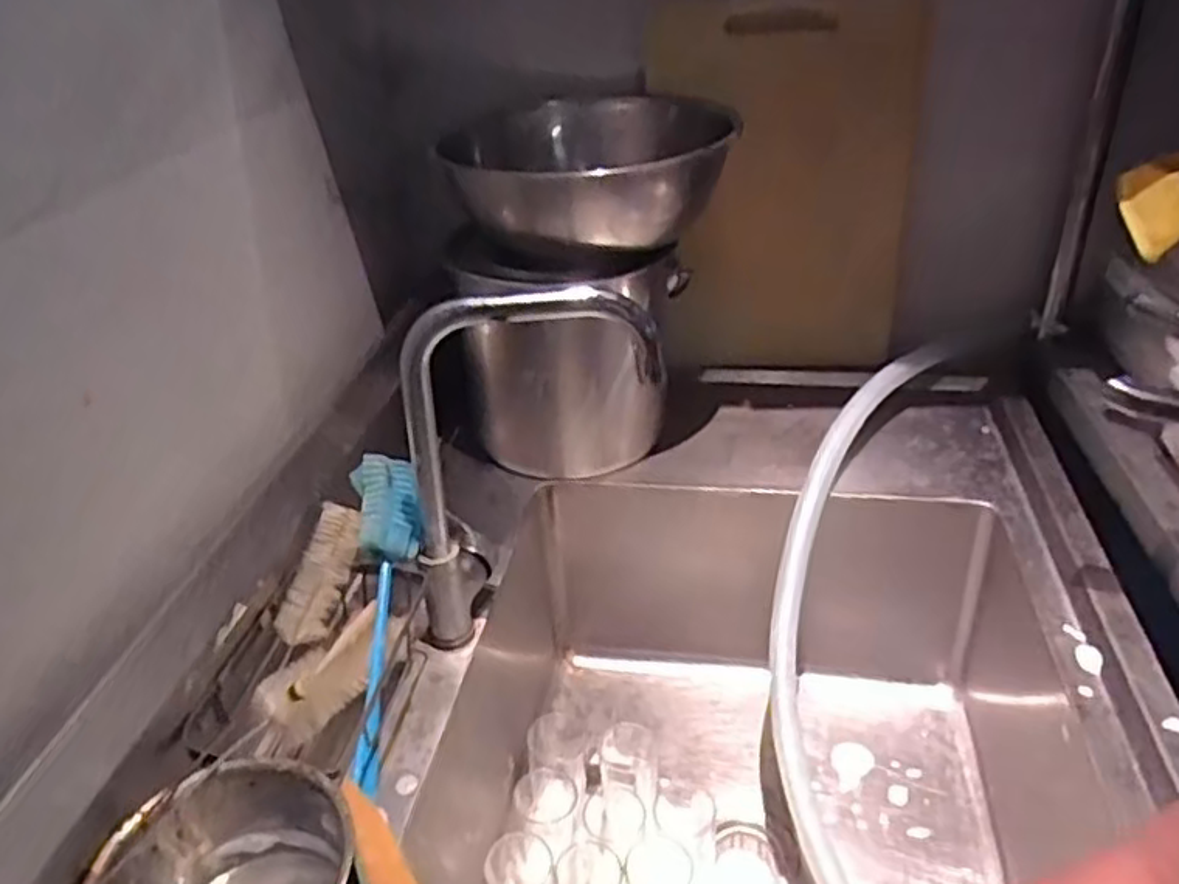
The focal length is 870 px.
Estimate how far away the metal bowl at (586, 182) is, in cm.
95.5
